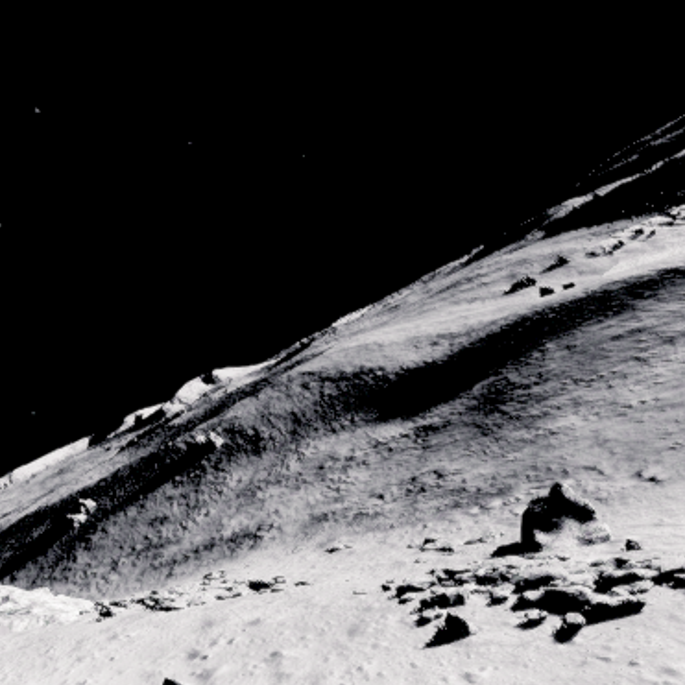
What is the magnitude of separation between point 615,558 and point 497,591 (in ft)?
11.3

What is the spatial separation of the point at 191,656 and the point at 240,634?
166cm

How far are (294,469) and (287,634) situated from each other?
201ft

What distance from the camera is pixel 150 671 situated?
54.2ft

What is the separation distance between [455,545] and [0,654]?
61.9ft

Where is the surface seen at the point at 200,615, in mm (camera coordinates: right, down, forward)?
(-5286, 10036, 22520)

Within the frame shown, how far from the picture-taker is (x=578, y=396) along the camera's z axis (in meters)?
49.0

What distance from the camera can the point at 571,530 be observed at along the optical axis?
2435 centimetres

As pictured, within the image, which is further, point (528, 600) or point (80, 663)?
point (80, 663)

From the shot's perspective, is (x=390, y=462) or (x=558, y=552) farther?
(x=390, y=462)

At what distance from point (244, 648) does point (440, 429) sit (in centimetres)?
5005

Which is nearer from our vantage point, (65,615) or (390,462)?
(65,615)

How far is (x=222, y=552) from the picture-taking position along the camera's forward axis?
58758mm

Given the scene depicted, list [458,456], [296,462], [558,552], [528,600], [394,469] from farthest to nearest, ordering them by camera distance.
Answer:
[296,462] > [394,469] > [458,456] > [558,552] > [528,600]

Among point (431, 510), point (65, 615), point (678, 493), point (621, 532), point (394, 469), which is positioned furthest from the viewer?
point (394, 469)

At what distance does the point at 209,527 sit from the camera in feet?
232

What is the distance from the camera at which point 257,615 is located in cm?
2070

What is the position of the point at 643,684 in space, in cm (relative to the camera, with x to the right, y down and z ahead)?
(499, 565, 1041)

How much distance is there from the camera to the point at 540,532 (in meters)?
24.7

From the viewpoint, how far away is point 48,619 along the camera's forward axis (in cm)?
2626

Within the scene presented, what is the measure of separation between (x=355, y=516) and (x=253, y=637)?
112 feet

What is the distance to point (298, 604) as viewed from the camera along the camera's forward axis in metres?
21.4

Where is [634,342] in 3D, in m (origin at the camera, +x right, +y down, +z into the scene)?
(26.84, -0.12, 55.32)
